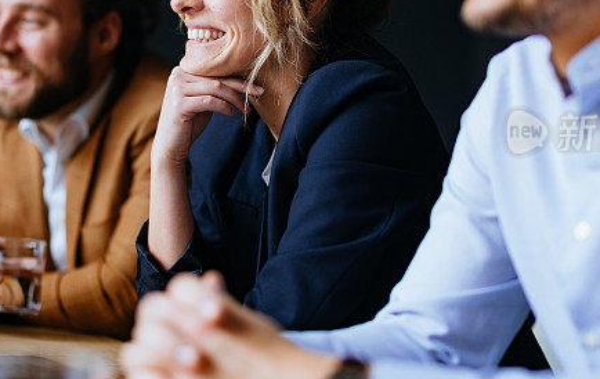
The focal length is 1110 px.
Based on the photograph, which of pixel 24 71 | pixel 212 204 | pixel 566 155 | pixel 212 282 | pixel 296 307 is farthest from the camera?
pixel 24 71

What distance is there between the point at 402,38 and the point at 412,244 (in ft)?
8.69

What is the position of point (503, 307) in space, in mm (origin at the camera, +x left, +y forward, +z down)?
(-256, 1417, 148)

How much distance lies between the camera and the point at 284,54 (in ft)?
6.50

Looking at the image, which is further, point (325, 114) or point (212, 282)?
point (325, 114)

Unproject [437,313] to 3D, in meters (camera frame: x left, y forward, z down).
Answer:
(-0.17, 1.37, 0.15)

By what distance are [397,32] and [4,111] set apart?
1.87 meters

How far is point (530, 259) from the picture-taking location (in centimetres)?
130

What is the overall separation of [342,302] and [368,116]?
0.31 metres

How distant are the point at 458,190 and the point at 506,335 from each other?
19cm

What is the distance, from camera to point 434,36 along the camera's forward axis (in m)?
4.30

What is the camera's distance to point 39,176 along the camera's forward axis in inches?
110

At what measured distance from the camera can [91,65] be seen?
295 centimetres

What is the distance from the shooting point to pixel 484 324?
1.40 metres

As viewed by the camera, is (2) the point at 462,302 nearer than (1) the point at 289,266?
Yes

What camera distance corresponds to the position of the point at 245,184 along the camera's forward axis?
6.79ft

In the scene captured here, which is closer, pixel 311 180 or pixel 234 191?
pixel 311 180

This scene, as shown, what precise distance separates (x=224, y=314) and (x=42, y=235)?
191cm

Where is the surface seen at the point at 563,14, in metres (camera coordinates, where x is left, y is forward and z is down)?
(-0.28, 1.19, -0.19)

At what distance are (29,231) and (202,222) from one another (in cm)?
85

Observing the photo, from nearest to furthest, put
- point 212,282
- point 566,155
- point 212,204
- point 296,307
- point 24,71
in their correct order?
point 212,282
point 566,155
point 296,307
point 212,204
point 24,71

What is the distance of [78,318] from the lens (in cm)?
225

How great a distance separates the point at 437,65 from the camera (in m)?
4.31
